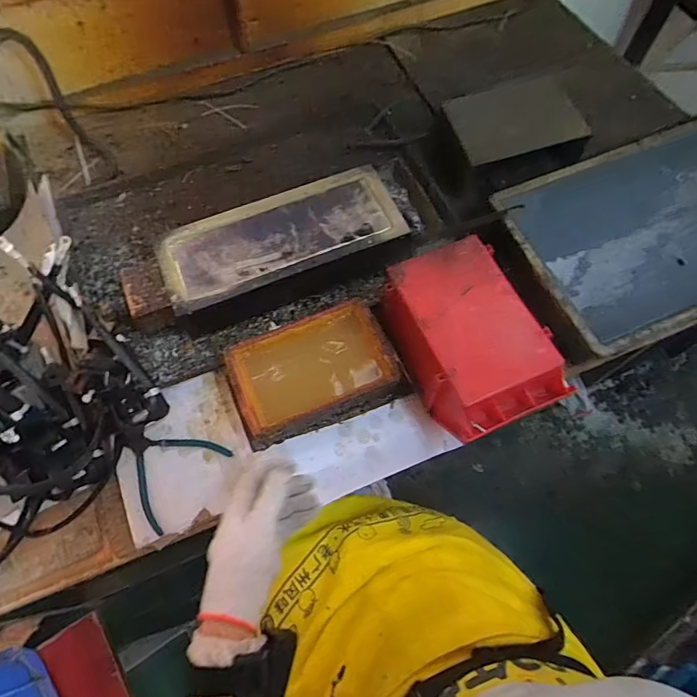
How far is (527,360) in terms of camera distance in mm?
552

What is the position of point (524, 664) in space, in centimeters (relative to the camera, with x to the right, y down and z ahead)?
(16.0, 28.8, 40.3)

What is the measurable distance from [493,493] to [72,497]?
1.246 m

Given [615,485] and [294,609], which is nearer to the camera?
[294,609]

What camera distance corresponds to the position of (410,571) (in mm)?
511

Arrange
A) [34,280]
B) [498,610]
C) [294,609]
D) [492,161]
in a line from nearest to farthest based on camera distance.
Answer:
1. [498,610]
2. [294,609]
3. [34,280]
4. [492,161]

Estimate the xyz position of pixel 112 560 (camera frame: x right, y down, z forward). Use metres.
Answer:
(-0.310, 0.279, 0.590)

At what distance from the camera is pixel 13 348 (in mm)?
652

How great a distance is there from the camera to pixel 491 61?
96.7cm

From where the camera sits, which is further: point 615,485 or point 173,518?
point 615,485

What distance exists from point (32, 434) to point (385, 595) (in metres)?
0.476

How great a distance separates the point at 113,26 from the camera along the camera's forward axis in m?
0.823

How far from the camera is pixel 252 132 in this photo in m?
0.876

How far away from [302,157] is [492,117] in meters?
0.339

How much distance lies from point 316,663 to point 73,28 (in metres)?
1.042

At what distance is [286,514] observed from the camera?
0.476m

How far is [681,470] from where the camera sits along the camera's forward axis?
1502 millimetres

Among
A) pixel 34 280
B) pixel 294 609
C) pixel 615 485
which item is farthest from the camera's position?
pixel 615 485

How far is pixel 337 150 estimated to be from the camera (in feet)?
2.643

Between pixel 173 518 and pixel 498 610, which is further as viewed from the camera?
pixel 173 518

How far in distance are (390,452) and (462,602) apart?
0.196m

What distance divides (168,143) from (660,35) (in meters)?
1.316

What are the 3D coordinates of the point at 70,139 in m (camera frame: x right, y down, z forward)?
(-0.528, -0.396, 0.878)
